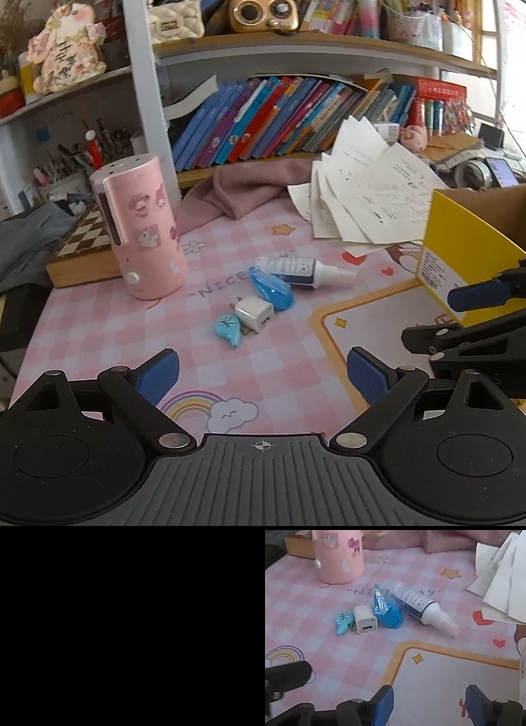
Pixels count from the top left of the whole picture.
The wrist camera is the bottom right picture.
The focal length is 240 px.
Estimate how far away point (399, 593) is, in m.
0.33
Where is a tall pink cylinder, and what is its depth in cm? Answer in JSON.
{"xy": [337, 532], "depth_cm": 32.4}
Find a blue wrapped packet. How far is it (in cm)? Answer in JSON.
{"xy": [385, 612], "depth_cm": 30.3}
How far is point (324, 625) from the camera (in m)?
0.32
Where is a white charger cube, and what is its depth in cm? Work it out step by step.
Pixel: (365, 621)
Opposite edges: (363, 604), (368, 632)
Size in the image = sqrt((368 - 363)^2 + (632 - 604)^2) = 28 px
Real size ≈ 3.7 cm
Distance from the camera = focal length * real size / size in the image = 240 * 3.7 / 28 = 31.7 cm
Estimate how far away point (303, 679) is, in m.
0.14
